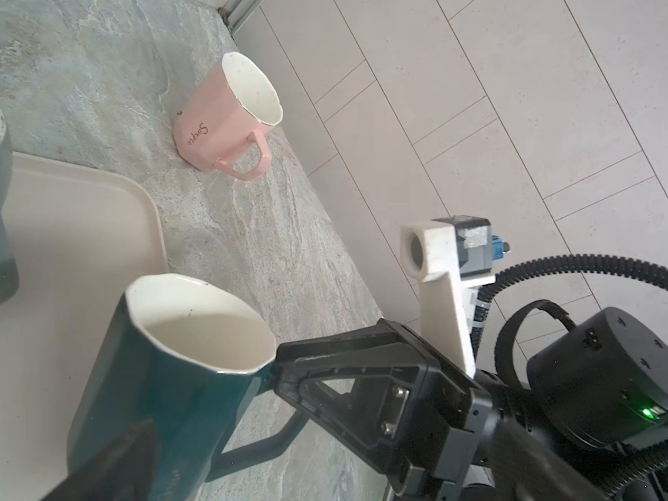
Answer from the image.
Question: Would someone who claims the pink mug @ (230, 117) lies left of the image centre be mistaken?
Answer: No.

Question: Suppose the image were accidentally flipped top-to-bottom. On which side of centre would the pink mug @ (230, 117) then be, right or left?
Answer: Left.

